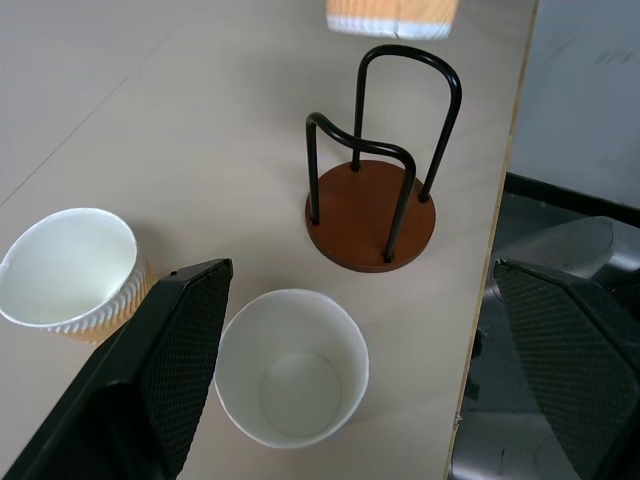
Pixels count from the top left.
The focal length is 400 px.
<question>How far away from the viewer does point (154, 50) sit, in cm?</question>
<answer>45.2</answer>
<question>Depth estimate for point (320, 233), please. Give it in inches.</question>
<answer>12.4</answer>
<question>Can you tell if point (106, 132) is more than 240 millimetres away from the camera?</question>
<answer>Yes</answer>
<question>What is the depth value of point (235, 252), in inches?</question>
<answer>12.5</answer>
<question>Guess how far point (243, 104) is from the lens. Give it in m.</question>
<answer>0.400</answer>
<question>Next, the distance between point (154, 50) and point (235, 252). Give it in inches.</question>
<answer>11.6</answer>
